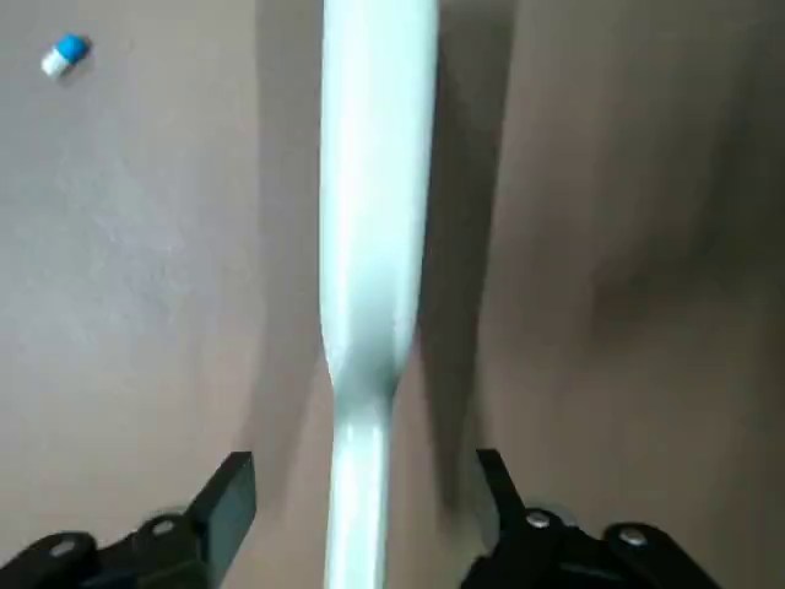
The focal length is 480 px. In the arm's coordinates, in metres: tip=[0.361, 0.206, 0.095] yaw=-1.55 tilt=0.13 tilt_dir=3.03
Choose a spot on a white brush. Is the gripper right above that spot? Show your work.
White brush: pixel (380, 42)
Going straight down, the gripper lands at: (371, 433)
Gap right in the picture ≈ 0.005 m
Gap up in the picture ≈ 0.132 m
Picture right, in the arm's axes = (cos(yaw), sin(yaw)) = (cos(-1.55), sin(-1.55)) = (0.021, -1.000)
Picture up, in the arm's axes = (-sin(yaw), cos(yaw)) = (1.000, 0.021)
Move = gap right × picture right + gap up × picture up = 0.005 × (0.021, -1.000) + 0.132 × (1.000, 0.021) = (0.132, -0.002) m
New position = tip + move = (0.361, 0.206) + (0.132, -0.002) = (0.493, 0.204) m
Distance to move = √(0.132² + (-0.002)²) = 0.132 m
Lined up (within 0.02 m)? 0.132 ≥ 0.02, so no
